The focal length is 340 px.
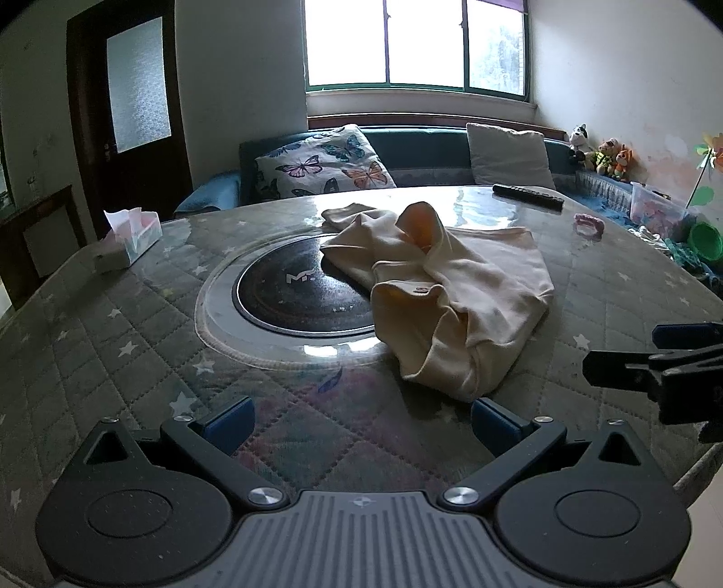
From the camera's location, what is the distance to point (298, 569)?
4.2 centimetres

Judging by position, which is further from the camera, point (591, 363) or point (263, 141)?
point (263, 141)

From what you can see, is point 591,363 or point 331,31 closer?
point 591,363

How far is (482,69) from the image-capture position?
224.7 cm

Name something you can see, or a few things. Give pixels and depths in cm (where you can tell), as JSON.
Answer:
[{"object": "remote control", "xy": [528, 195], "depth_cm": 63.1}, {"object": "cream garment", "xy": [452, 289]}, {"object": "round table", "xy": [113, 362], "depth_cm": 26.5}]

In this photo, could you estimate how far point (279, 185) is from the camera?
151.2 centimetres

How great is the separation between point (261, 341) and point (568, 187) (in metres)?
2.464

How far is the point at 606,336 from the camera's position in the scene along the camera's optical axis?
270mm

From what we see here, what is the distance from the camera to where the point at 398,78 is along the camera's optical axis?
2.255 m

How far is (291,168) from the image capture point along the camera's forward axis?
151.1 cm

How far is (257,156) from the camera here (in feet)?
5.468

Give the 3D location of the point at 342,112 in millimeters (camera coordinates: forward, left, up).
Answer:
(2233, 168, 1576)

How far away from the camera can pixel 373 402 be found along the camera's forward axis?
0.755ft

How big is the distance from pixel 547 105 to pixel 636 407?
312.1 centimetres

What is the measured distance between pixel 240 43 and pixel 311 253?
190.6 cm

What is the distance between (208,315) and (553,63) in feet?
10.544

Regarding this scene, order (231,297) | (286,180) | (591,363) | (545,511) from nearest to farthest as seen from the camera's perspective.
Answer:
(545,511) → (591,363) → (231,297) → (286,180)

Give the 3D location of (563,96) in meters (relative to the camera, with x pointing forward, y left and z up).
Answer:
(1.964, -1.651, 1.838)
